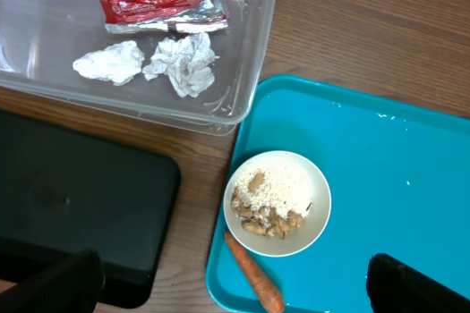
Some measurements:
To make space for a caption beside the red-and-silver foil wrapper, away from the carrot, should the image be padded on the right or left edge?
left

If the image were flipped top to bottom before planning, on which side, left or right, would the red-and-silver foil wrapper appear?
left

